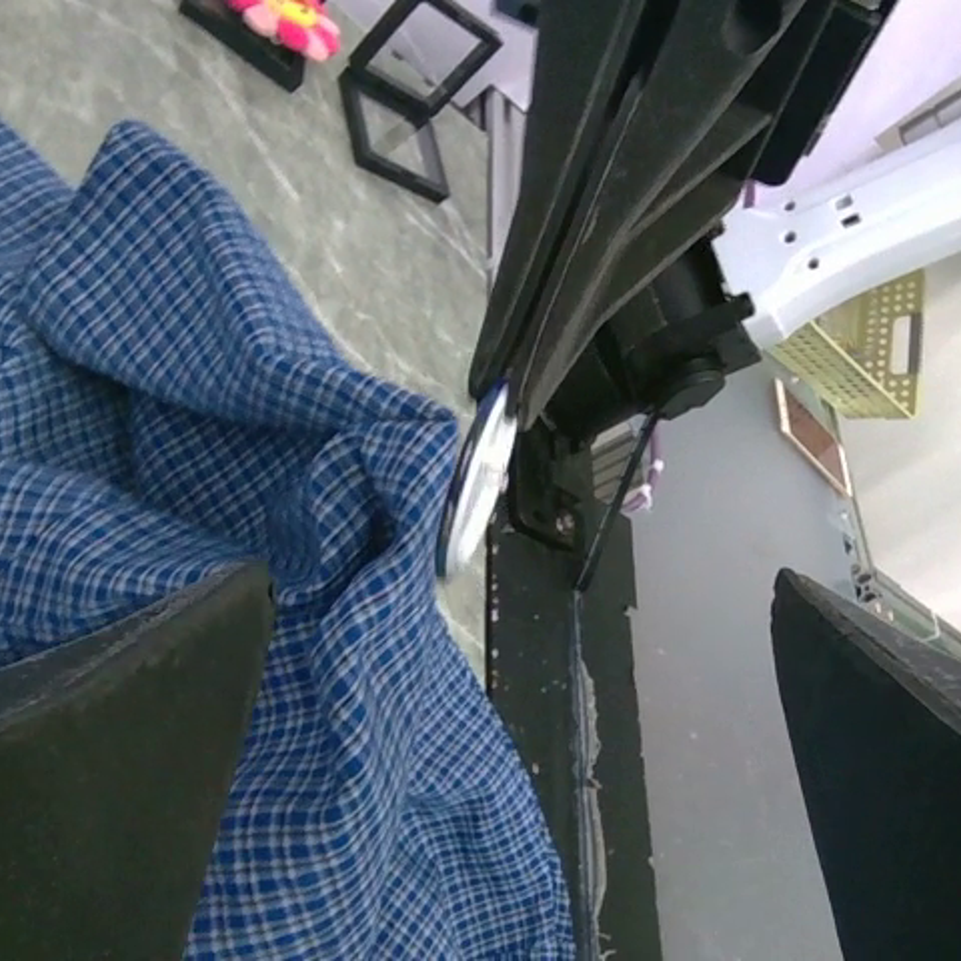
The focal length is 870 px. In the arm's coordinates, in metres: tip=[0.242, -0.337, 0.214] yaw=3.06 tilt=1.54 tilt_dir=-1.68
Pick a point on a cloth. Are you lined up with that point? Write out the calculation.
Cloth: pixel (47, 415)
Where the gripper would land, going straight down: (69, 814)
Offset right in the image: about -0.055 m
Offset up in the image: about 0.109 m
Image right, in the arm's axes = (cos(yaw), sin(yaw)) = (cos(3.06), sin(3.06)) = (-0.997, 0.082)
Image up, in the arm's axes = (-sin(yaw), cos(yaw)) = (-0.082, -0.997)
Move = offset right * image right + offset up * image up = -0.055 * (-0.997, 0.082) + 0.109 * (-0.082, -0.997) = (0.046, -0.113) m
Goal = tip + move = (0.242, -0.337) + (0.046, -0.113) = (0.288, -0.450) m
Length of the move = sqrt(0.046^2 + (-0.113)^2) = 0.122 m
Lined up (within 0.02 m)? 0.122 >= 0.02, so no
